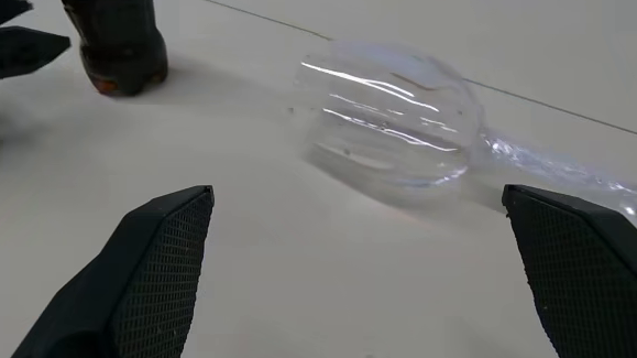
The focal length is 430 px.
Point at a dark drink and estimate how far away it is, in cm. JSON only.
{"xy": [108, 2], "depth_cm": 28.3}
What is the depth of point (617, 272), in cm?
6.5
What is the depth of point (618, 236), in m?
0.069
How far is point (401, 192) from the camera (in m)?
0.237
